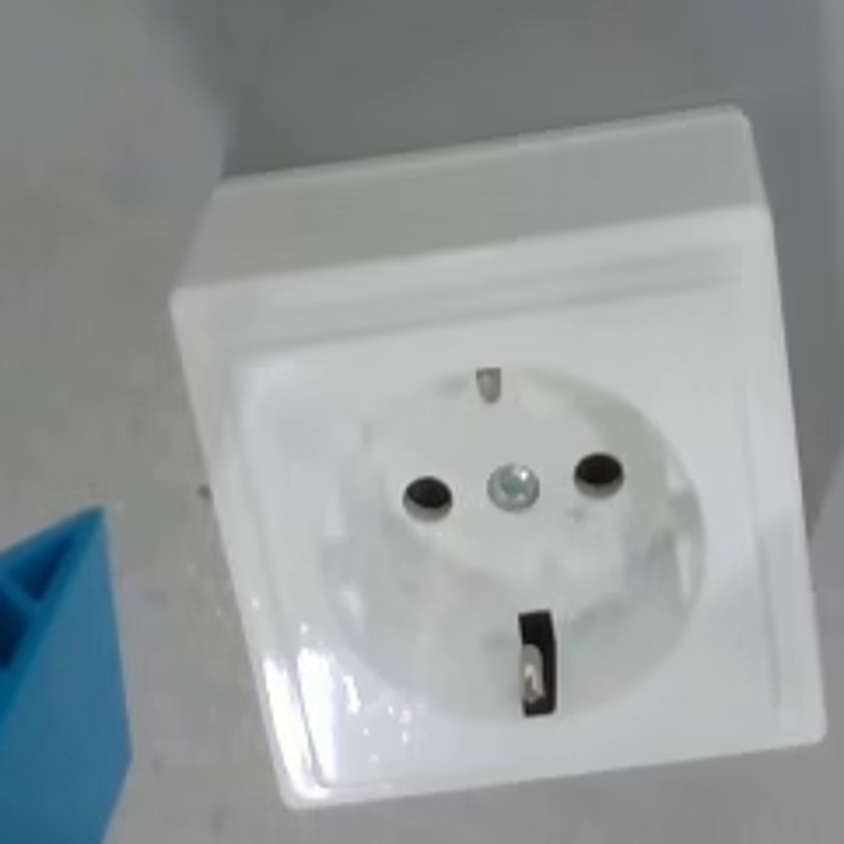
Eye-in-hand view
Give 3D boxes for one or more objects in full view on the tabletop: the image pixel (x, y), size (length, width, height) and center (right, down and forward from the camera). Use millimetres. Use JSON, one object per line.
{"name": "white power socket", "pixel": [499, 439], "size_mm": [61, 60, 49], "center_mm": [11, 2, 242]}

